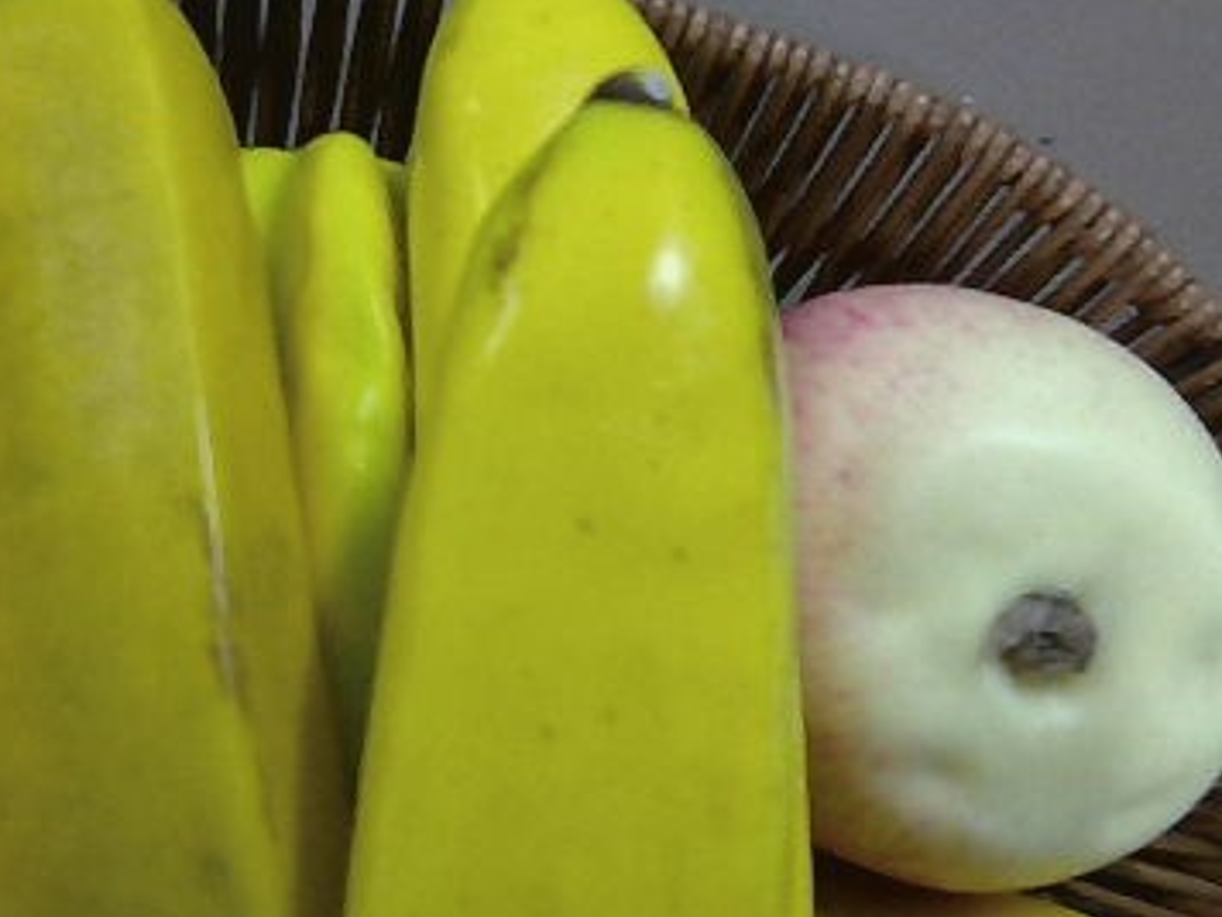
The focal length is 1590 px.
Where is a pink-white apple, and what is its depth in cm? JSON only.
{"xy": [1031, 558], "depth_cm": 18.6}
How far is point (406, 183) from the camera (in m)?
0.181
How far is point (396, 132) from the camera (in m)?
0.235
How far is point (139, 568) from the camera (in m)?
0.146
